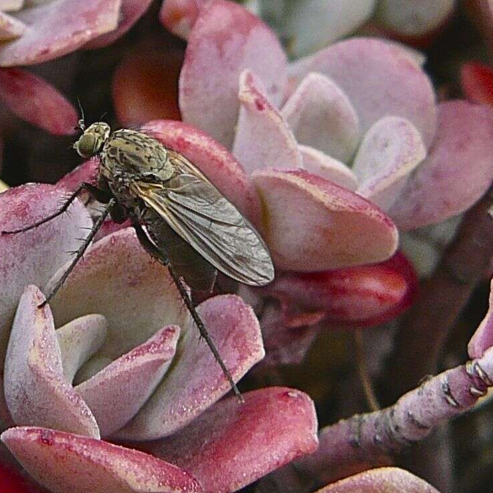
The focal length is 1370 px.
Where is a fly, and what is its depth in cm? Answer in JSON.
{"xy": [167, 215], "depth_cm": 6.2}
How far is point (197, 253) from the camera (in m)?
0.061
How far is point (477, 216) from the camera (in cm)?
7.2
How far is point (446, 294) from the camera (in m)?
0.073
